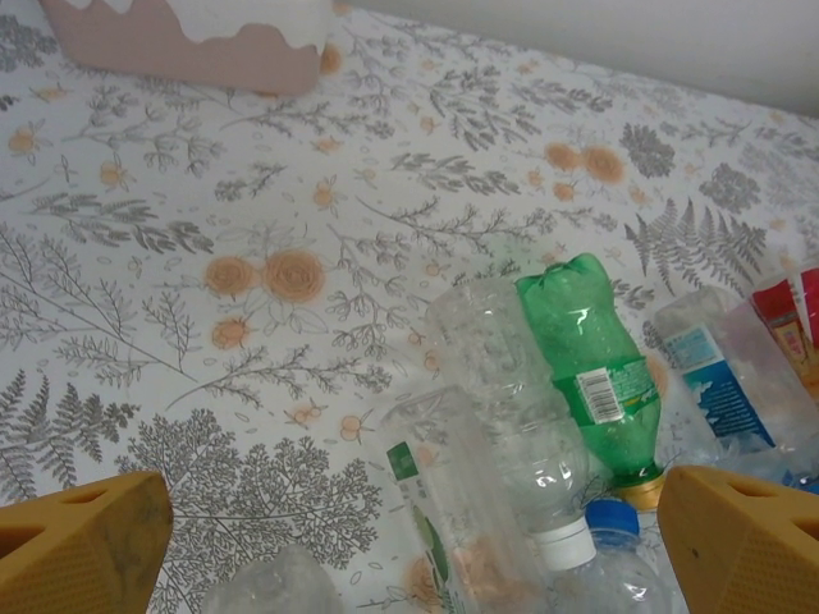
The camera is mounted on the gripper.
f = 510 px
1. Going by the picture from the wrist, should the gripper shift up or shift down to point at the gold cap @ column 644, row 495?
down
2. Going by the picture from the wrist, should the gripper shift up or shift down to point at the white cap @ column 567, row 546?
down
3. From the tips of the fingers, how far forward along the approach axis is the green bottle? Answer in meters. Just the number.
0.180
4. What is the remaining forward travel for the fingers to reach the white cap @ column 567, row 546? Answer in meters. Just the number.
0.116
